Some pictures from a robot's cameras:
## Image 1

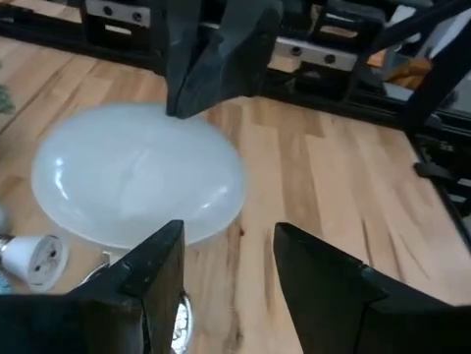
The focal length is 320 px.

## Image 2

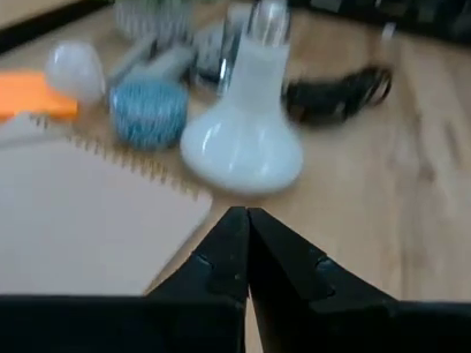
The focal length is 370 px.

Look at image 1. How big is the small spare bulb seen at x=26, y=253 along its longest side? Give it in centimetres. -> I make the small spare bulb seen at x=26, y=253 about 5.0 cm.
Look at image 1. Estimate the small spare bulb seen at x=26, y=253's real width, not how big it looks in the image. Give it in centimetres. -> It measures about 3.6 cm.
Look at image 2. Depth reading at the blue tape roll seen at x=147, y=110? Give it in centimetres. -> I'd say 27.7 cm.
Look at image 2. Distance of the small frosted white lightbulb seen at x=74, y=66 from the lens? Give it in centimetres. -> About 30.8 cm from the camera.
